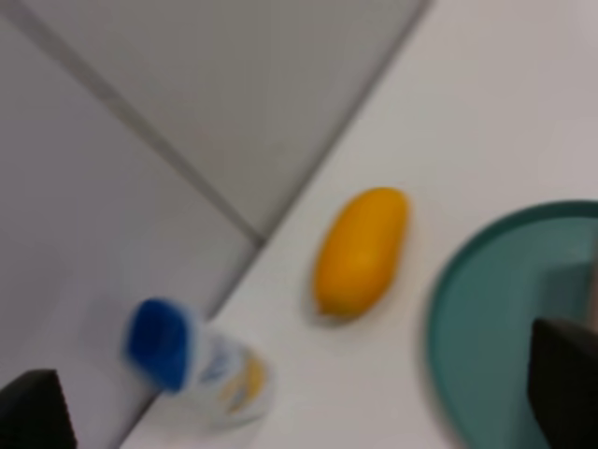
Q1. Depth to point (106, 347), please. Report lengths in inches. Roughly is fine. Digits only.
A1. 21

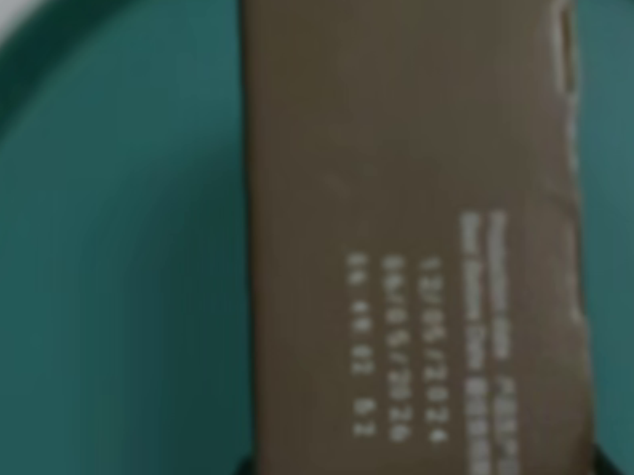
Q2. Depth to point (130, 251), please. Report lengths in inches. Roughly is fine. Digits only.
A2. 9

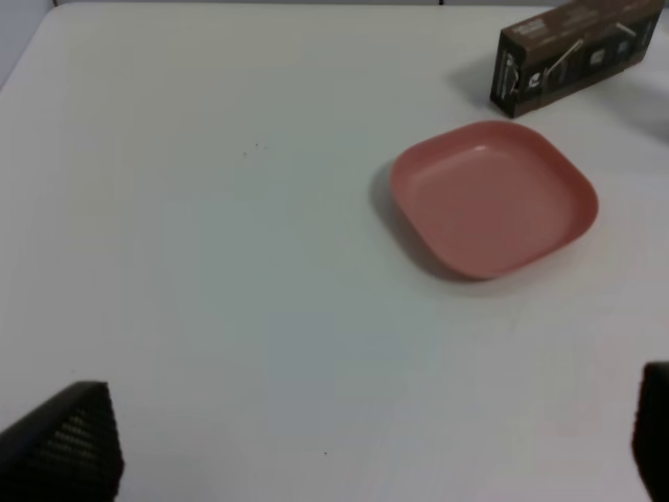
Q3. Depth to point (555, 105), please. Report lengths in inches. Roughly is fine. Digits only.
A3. 22

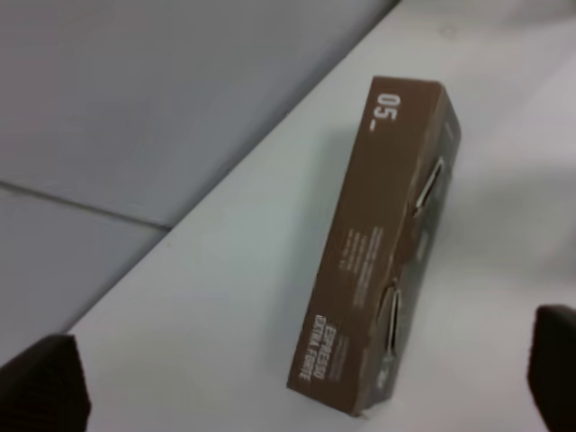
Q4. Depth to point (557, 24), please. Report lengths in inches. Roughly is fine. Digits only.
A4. 11

